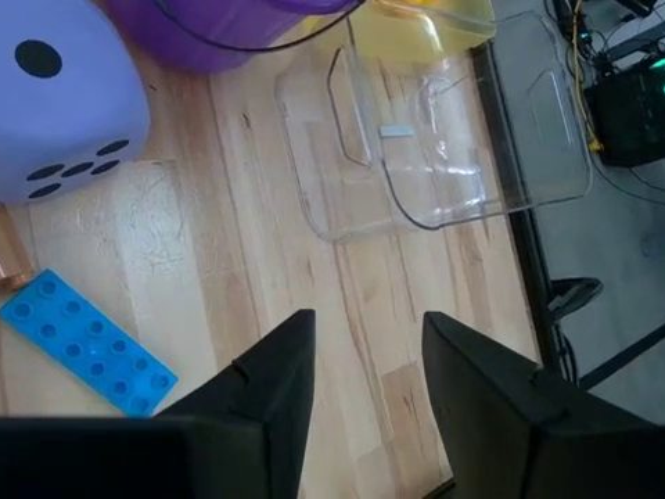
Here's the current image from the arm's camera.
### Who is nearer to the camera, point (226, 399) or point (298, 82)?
point (226, 399)

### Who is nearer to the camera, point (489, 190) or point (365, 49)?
point (365, 49)

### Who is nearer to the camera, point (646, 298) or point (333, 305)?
point (333, 305)

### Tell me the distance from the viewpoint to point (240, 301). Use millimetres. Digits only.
311

